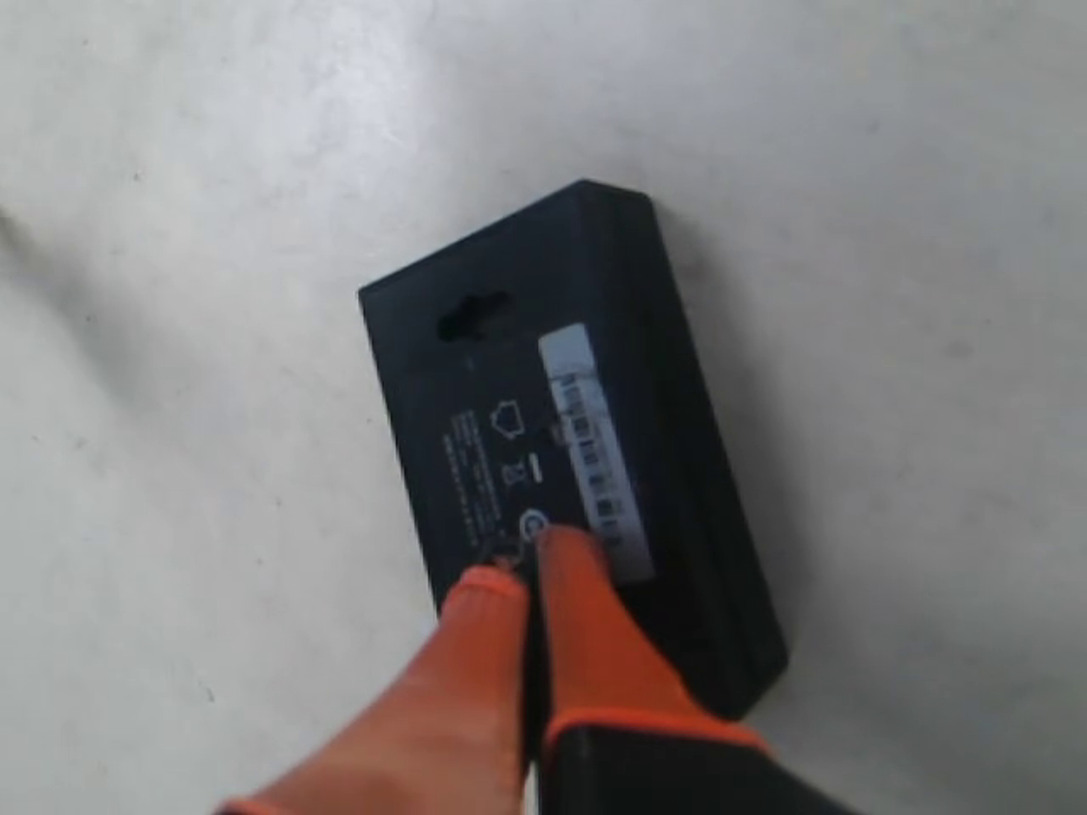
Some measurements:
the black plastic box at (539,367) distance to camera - 13 cm
